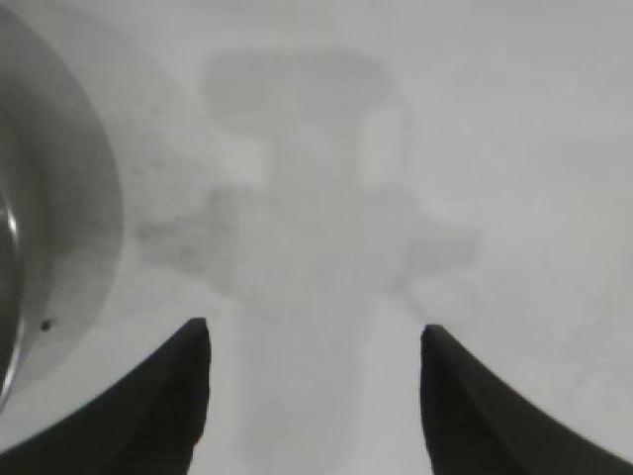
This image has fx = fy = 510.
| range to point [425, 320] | 27 cm |
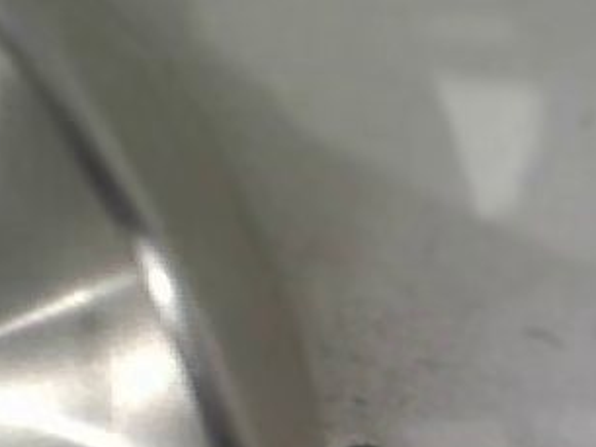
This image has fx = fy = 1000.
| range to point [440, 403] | 17 cm |
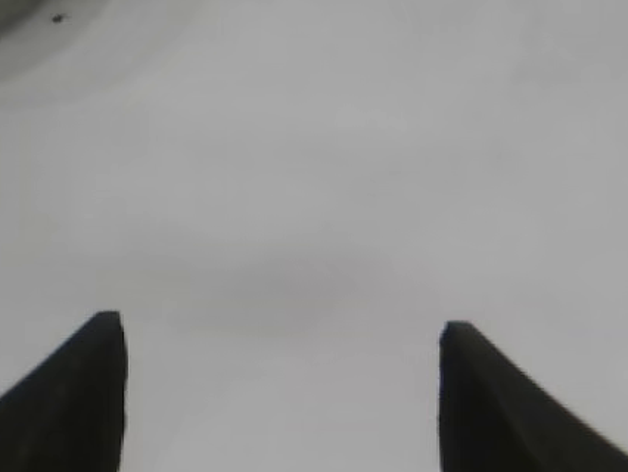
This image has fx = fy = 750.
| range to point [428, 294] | 33 cm |
